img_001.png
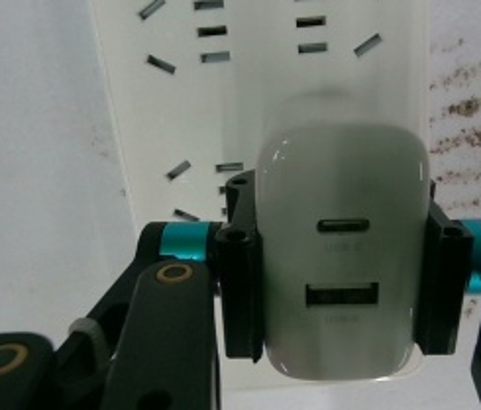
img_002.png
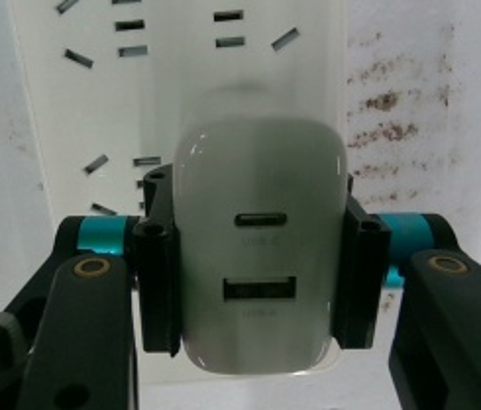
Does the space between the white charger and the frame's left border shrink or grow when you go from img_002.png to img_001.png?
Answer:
Grow.
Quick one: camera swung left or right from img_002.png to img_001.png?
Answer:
Left.
